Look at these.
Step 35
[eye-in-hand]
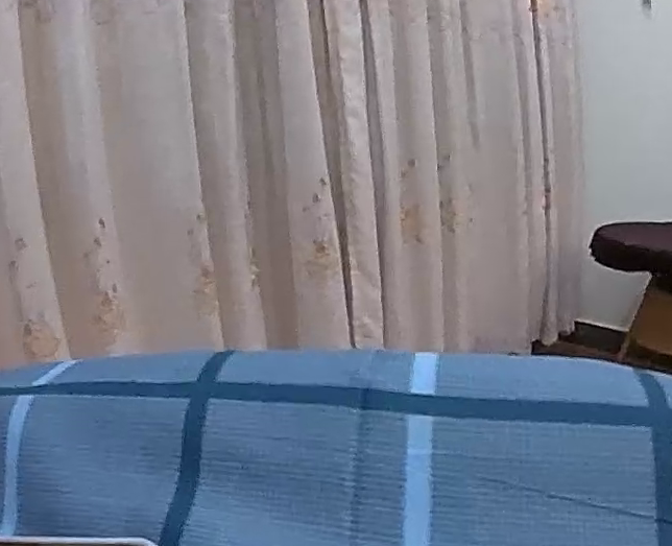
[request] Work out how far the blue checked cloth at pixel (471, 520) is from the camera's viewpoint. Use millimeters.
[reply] 240
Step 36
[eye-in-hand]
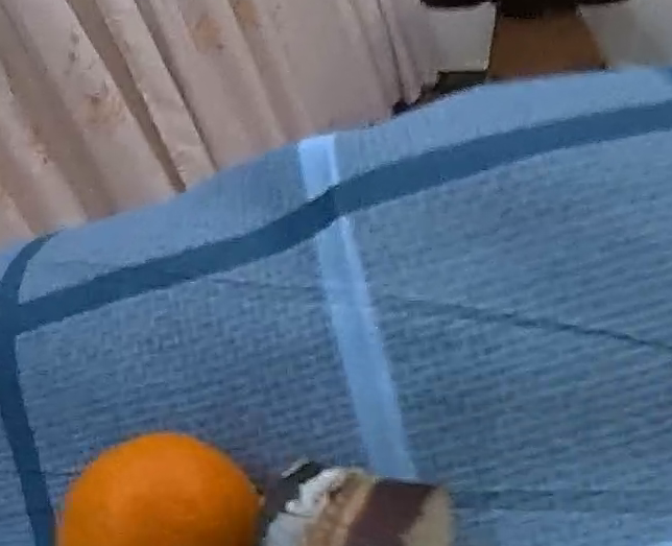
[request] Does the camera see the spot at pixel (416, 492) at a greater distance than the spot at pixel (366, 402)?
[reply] no
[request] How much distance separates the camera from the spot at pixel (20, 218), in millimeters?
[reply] 1134
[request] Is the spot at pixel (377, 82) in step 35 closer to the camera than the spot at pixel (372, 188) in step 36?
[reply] no
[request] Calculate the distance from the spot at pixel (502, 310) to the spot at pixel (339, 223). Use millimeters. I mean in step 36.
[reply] 45
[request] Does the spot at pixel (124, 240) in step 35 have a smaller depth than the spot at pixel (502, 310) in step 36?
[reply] no
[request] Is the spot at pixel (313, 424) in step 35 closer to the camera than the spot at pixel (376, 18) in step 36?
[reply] yes
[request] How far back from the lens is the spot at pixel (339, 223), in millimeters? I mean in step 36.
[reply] 159
